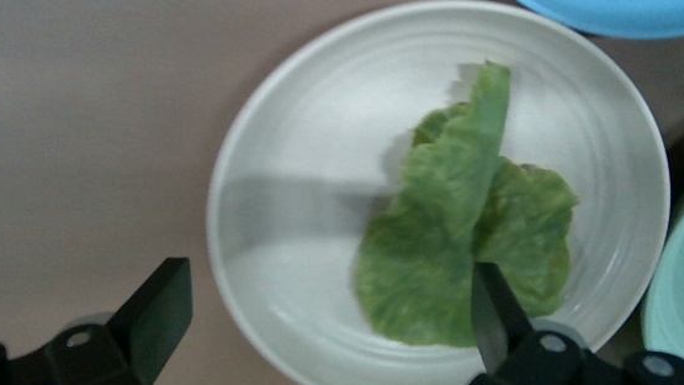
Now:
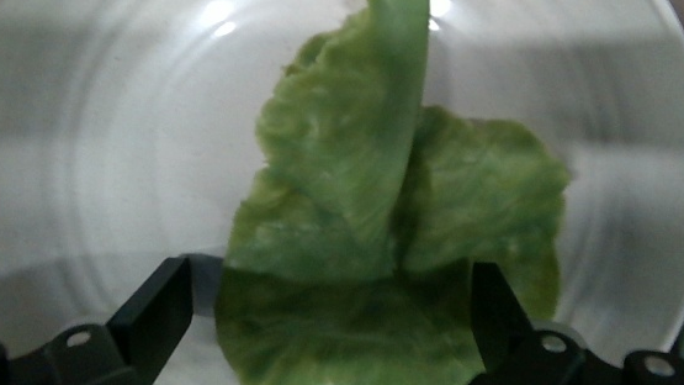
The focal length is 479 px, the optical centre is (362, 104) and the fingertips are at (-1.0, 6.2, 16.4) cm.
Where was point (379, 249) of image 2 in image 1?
[464, 245]
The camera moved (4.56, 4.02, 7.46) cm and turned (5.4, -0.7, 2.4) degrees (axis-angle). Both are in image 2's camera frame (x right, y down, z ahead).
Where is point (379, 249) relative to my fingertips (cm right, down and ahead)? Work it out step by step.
Match in image 1: (464, 245)
Lens distortion: small
Corrected for the turn = (464, 245) rotated by (-5.4, 0.7, -2.4) degrees = (481, 291)
Disparity in x = 481 - 379 = 102 px
Pixels from centre = 481 - 362 = 119 px
Depth = (focal length * move right - pixels from centre * move ahead) / disparity = (479 * 4.56 - 119 * 7.46) / 102 = (2184.24 - 887.74) / 102 = 1296.5 / 102 = 12.7 cm
Right of the camera = (x - centre x) * depth / focal length = (379 - 362) * 12.7 / 479 = 0.5 cm
Down from the camera = (y - centre y) * depth / focal length = (249 - 104) * 12.7 / 479 = 3.8 cm
Offset = (right, down, depth) - fingertips = (0.5, 3.8, 12.7) - (-1.0, 6.2, 16.4) = (1.5, -2.4, -3.7) cm
If I closed now, would that point be between the fingertips? no
